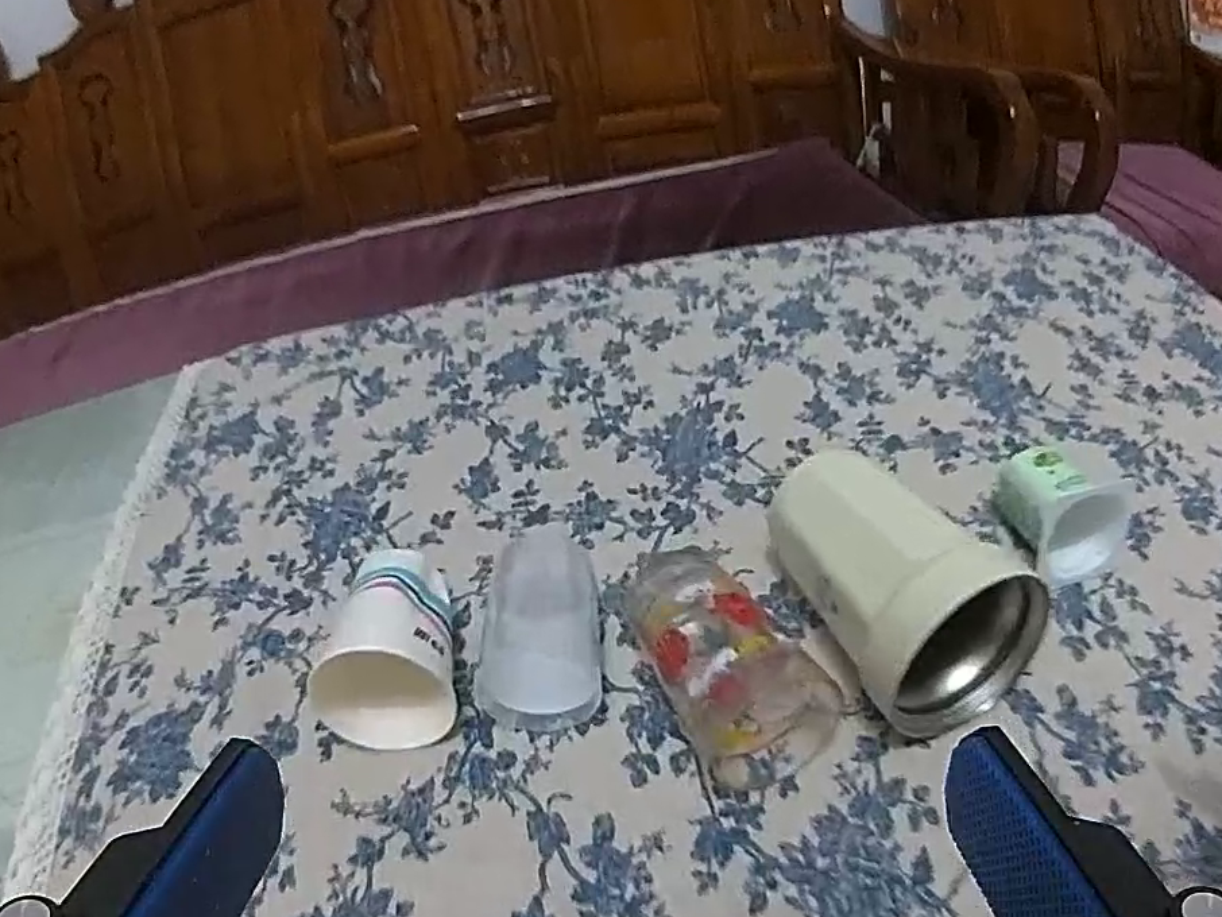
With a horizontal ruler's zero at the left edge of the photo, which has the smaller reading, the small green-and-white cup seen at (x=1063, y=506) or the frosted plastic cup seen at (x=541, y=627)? the frosted plastic cup
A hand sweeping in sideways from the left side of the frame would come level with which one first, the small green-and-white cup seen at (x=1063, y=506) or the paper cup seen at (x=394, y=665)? the paper cup
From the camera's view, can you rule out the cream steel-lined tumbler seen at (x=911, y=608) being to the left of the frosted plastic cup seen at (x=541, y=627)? yes
